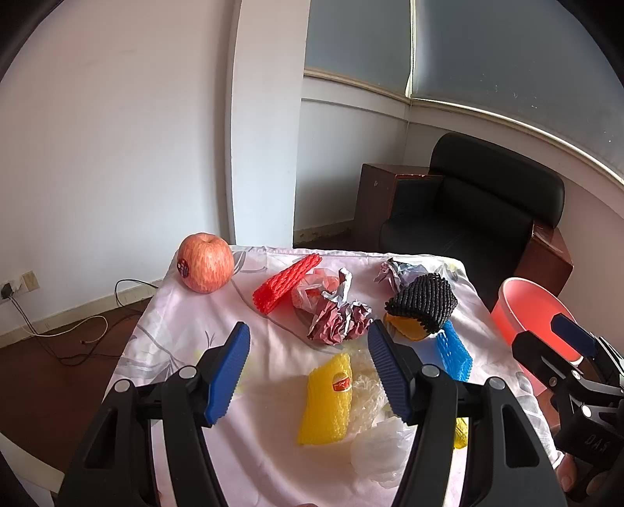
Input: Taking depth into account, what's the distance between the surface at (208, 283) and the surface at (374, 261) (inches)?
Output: Roughly 10.2 inches
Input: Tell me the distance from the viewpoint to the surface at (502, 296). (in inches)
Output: Roughly 11.4 inches
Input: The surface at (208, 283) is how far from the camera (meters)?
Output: Roughly 0.293 meters
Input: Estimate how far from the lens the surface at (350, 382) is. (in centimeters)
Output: Roughly 17.5 centimeters
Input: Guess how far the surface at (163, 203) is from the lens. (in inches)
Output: Roughly 31.5 inches
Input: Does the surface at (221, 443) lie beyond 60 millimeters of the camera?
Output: Yes
